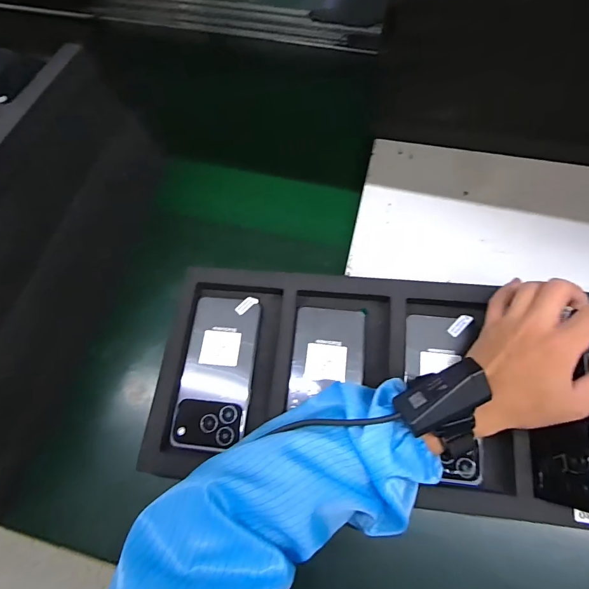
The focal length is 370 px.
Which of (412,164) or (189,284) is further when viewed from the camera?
(412,164)

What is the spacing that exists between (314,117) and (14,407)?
0.734m

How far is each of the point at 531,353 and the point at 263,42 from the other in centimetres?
72.9

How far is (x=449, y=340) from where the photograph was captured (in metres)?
0.397

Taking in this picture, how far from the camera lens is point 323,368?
1.291ft

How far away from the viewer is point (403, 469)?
281 millimetres

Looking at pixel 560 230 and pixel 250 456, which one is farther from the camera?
pixel 560 230

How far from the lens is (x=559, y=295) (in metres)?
0.327

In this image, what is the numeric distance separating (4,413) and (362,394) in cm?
35.8

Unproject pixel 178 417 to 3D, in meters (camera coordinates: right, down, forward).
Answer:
(-0.120, 0.128, 0.386)

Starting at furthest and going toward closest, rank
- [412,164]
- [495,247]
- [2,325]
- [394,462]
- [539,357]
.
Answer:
[412,164] → [495,247] → [2,325] → [539,357] → [394,462]

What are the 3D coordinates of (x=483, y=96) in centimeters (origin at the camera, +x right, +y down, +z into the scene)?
(24.4, -25.6, 48.3)

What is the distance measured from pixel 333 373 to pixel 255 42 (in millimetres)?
674

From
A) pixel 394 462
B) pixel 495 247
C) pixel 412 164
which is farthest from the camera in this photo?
pixel 412 164

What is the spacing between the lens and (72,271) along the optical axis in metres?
0.422

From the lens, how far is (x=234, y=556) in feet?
0.831

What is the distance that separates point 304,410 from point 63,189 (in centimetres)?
34.3

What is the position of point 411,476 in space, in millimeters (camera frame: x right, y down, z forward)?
(88, 137, 281)

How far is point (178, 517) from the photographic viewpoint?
25.3 cm

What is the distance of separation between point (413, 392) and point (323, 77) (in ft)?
2.366

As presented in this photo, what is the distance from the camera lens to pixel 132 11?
0.724m

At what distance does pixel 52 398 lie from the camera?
42.1 centimetres

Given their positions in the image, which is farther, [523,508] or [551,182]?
[551,182]
